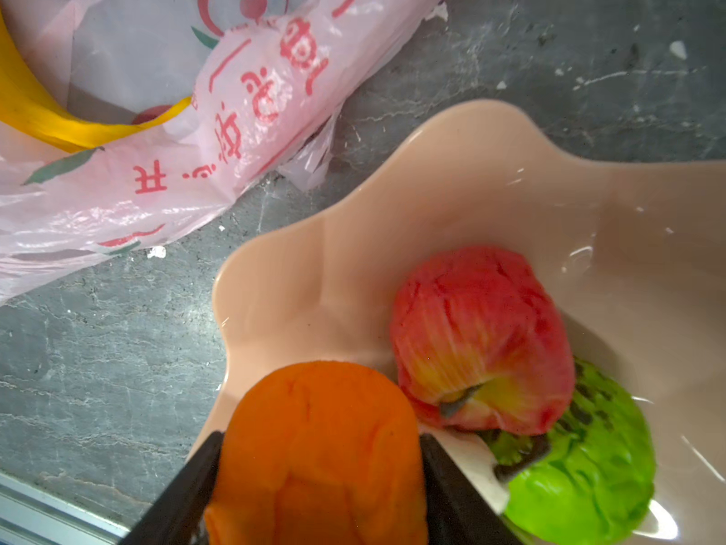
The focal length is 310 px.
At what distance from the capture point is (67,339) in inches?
7.26

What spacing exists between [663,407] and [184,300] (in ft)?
0.832

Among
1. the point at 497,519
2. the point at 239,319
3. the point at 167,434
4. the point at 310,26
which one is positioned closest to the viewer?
the point at 497,519

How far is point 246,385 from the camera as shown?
137 millimetres

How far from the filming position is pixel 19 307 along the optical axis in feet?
0.593

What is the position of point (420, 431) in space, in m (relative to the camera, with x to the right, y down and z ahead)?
(0.021, 0.056, 0.119)

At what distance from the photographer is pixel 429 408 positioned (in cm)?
11.6

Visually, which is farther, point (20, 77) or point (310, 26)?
point (20, 77)

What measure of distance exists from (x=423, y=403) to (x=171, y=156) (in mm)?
144

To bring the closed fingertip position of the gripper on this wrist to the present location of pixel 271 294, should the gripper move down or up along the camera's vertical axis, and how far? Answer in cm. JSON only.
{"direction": "up", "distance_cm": 4.2}

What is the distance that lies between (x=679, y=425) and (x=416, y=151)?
166 mm

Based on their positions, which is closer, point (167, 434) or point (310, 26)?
point (310, 26)

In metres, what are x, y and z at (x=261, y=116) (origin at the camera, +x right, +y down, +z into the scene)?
(-0.038, -0.053, 0.108)

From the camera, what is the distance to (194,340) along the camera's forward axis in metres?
0.185

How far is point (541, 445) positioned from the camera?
4.87 inches

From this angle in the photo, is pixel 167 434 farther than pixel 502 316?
Yes

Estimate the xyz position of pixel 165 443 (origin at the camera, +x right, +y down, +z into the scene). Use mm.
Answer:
(-138, 112, 197)

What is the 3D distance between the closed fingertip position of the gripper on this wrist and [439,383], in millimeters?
45

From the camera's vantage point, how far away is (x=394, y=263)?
0.491ft

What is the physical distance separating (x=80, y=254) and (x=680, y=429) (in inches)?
11.66

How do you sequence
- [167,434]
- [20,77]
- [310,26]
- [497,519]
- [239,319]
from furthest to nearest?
1. [167,434]
2. [20,77]
3. [239,319]
4. [310,26]
5. [497,519]

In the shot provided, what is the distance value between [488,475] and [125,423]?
229 millimetres

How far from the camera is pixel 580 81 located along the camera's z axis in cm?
16.5

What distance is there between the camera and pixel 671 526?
15.8 centimetres

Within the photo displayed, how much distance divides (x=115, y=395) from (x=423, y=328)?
0.218 m

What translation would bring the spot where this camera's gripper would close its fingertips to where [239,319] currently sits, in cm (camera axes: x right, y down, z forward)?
(-3.8, -3.2, 2.7)

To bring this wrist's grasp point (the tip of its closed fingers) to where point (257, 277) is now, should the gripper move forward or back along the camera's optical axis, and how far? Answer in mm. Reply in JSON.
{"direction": "forward", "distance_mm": 22}
